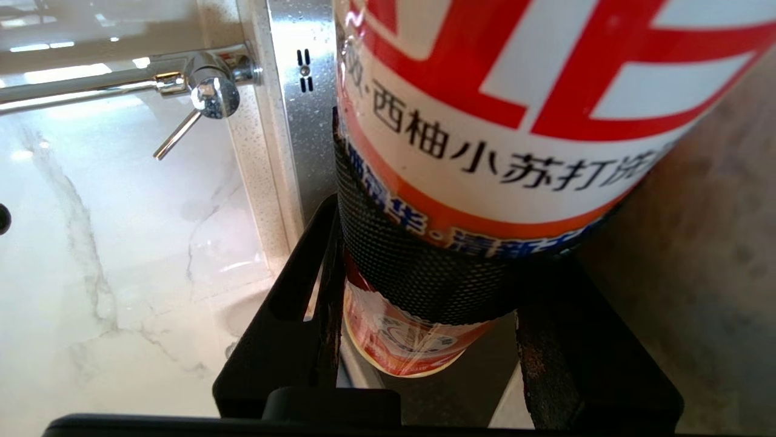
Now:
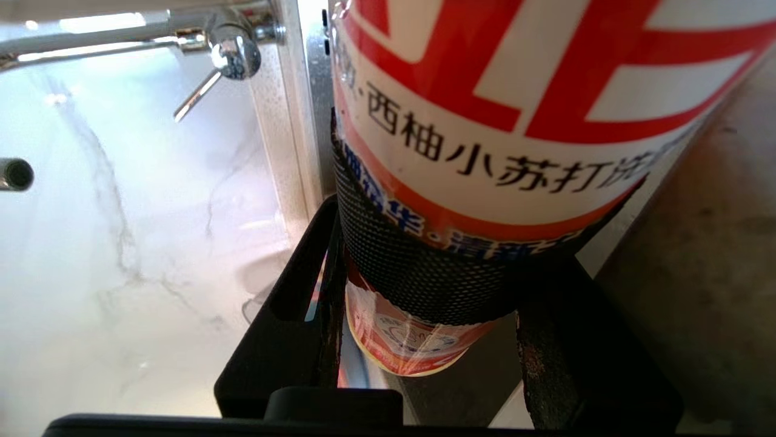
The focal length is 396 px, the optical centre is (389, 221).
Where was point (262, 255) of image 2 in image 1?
[245, 295]
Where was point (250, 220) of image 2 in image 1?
[231, 260]
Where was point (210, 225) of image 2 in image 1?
[190, 268]
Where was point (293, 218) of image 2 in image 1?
[275, 256]
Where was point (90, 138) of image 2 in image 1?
[66, 185]
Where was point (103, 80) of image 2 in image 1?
[81, 127]
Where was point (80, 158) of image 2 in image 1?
[55, 205]
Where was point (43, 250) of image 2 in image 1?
[11, 304]
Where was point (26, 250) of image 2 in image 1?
out of view
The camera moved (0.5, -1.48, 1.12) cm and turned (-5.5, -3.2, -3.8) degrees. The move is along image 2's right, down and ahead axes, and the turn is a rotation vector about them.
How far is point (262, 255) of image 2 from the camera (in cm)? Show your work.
Match in image 1: (245, 295)
Lens distortion: small
Without the rotation = (245, 295) rotated by (5.5, 3.2, 3.8) degrees = (268, 247)
Parallax in y = 247 - 255 = -8 px, too small to triangulate
Depth by eye ~ 80.0 cm
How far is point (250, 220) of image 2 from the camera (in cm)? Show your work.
Match in image 1: (231, 260)
Lens distortion: small
Without the rotation = (231, 260) rotated by (5.5, 3.2, 3.8) degrees = (256, 212)
Parallax in y = 212 - 220 = -8 px, too small to triangulate
Depth by eye ~ 71.8 cm
